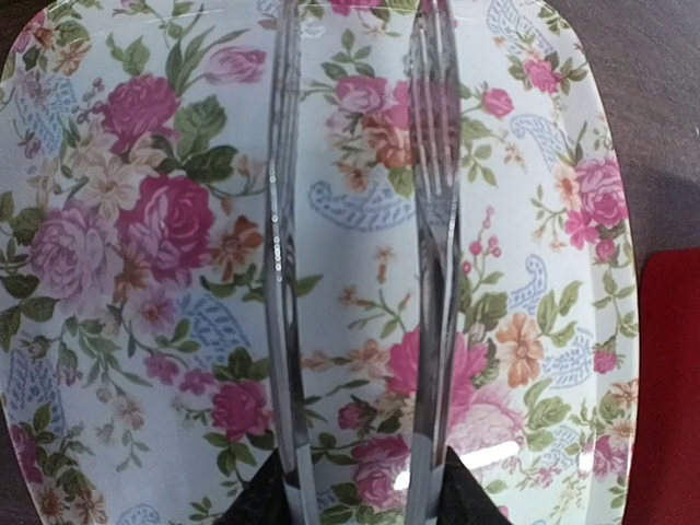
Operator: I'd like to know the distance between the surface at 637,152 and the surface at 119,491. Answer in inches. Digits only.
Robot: 9.9
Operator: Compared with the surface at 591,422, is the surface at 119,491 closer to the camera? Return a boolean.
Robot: true
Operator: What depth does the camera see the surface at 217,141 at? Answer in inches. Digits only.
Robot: 3.8
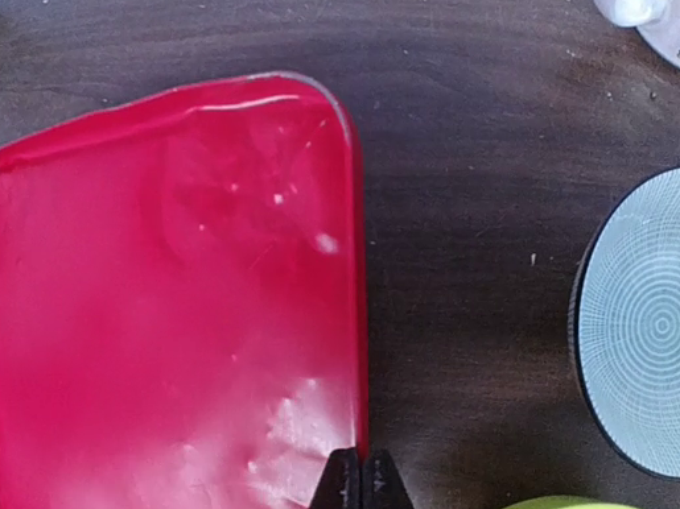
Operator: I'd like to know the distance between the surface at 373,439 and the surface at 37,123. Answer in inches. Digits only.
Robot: 11.2
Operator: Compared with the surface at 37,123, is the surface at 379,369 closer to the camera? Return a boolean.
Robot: true
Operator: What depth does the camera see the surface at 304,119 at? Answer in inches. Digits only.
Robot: 5.1
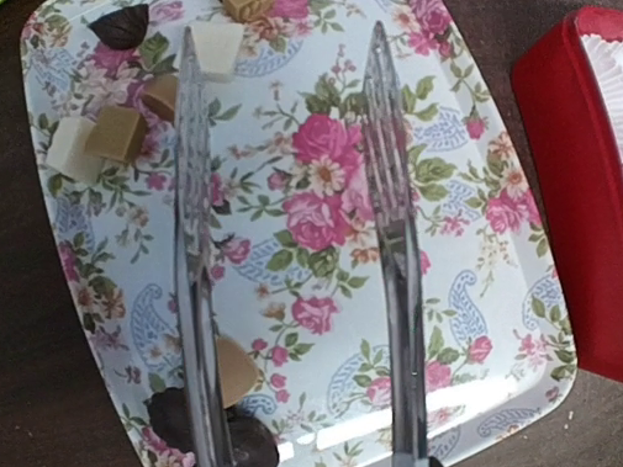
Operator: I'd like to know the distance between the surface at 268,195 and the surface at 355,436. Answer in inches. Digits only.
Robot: 4.7
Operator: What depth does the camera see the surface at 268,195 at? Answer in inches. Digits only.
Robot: 7.2
